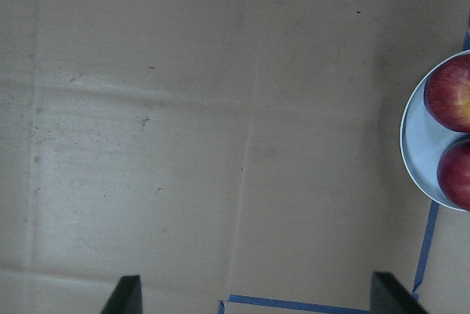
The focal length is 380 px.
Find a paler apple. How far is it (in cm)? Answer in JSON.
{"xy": [454, 89], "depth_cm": 35.8}
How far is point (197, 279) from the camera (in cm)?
46.2
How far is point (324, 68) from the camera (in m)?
0.424
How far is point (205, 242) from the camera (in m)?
0.455
